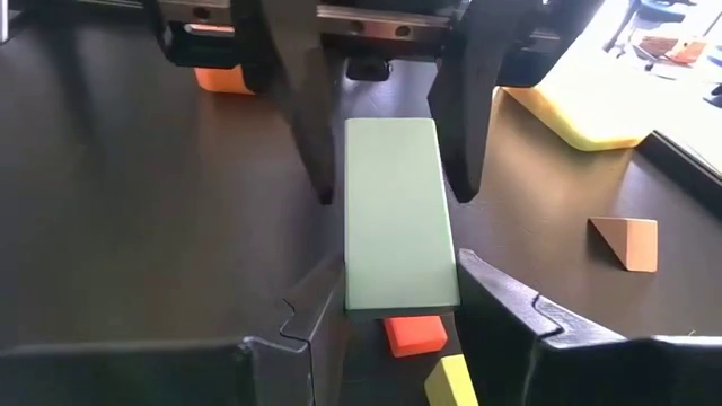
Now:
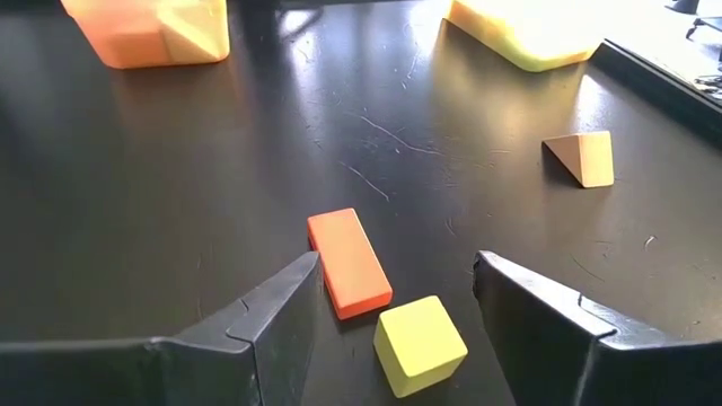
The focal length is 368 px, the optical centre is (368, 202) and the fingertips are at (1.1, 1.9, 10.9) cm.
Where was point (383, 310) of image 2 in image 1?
[439, 355]
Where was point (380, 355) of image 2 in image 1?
[431, 398]
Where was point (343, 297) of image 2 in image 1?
[400, 338]
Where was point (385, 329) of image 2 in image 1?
[446, 374]
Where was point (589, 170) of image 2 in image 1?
[634, 255]
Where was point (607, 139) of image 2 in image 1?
[654, 227]
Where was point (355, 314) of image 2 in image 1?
[408, 354]
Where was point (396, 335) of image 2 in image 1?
[455, 382]
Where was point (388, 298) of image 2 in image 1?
[440, 345]
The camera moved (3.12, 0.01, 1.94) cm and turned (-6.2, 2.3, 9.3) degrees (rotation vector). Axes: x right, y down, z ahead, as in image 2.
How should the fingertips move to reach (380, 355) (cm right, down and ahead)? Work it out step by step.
In image 1: (431, 398)
Lens distortion: small
Without the rotation = (431, 398) rotated by (6.2, -2.3, -9.3) degrees = (439, 338)
Disparity in x = 439 - 380 = 59 px
Pixels from centre = 439 - 368 = 71 px
Depth = (focal length * move right - pixels from centre * move ahead) / disparity = (368 * 3.12 - 71 * 1.94) / 59 = (1148.16 - 137.74) / 59 = 1010.42 / 59 = 17.1 cm
Right of the camera = (x - centre x) * depth / focal length = (380 - 368) * 17.1 / 368 = 0.6 cm
Down from the camera = (y - centre y) * depth / focal length = (355 - 202) * 17.1 / 368 = 7.1 cm
Offset = (right, down, depth) - fingertips = (0.6, 7.1, 17.1) - (1.1, 1.9, 10.9) = (-0.5, 5.2, 6.2) cm
Between the fingers? no
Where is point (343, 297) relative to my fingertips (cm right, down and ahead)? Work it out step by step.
In image 1: (400, 338)
Lens distortion: small
Without the rotation = (400, 338) rotated by (6.2, -2.3, -9.3) degrees = (402, 289)
Disparity in x = 402 - 343 = 59 px
Pixels from centre = 402 - 368 = 34 px
Depth = (focal length * move right - pixels from centre * move ahead) / disparity = (368 * 3.12 - 34 * 1.94) / 59 = (1148.16 - 65.96) / 59 = 1082.2 / 59 = 18.3 cm
Right of the camera = (x - centre x) * depth / focal length = (343 - 368) * 18.3 / 368 = -1.2 cm
Down from the camera = (y - centre y) * depth / focal length = (297 - 202) * 18.3 / 368 = 4.7 cm
Offset = (right, down, depth) - fingertips = (-1.2, 4.7, 18.3) - (1.1, 1.9, 10.9) = (-2.3, 2.8, 7.4) cm
Between the fingers? no
